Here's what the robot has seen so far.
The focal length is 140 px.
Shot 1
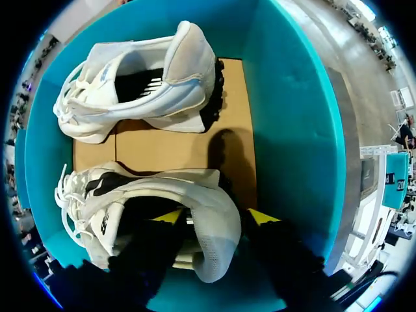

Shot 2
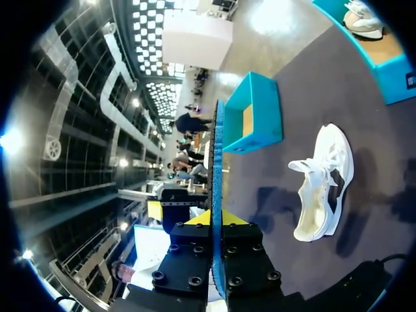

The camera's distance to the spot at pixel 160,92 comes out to 656.5 centimetres.
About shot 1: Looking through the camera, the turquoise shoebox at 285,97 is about 9.1 centimetres away.
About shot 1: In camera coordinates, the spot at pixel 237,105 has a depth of 18.2 centimetres.
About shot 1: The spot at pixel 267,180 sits 15.0 centimetres from the camera.
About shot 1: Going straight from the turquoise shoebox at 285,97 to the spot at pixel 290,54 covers 3.7 centimetres.
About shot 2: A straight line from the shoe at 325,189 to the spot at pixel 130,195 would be 717.5 centimetres long.
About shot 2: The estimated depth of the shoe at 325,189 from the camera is 20.6 centimetres.
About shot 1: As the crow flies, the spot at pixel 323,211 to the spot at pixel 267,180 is 9.1 centimetres.
